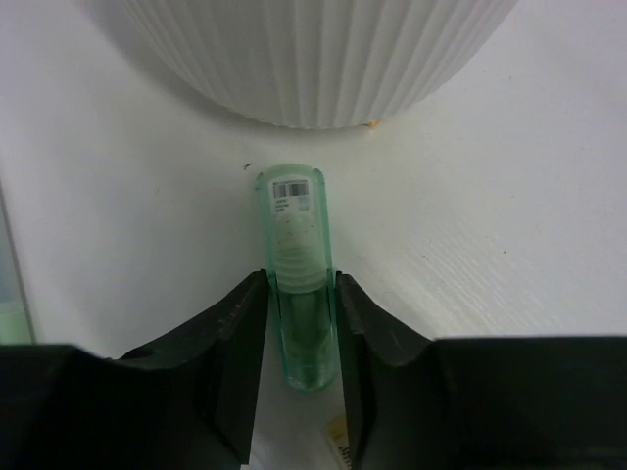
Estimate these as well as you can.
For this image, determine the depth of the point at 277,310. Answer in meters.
It's about 0.143 m away.
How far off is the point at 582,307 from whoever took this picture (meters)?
The point at 582,307 sits about 0.159 m away.
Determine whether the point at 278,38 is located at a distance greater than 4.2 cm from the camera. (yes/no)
Yes
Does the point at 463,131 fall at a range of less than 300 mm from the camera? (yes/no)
Yes
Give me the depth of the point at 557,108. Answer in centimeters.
The depth is 17.1 cm.
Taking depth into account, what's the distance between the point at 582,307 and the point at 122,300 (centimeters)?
Estimated: 18.8 cm.
